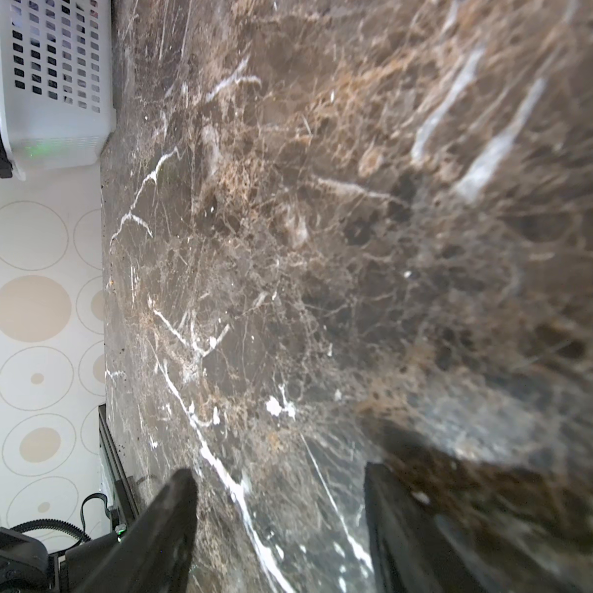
distance, fingertips to the white basket at 50,35	45 cm
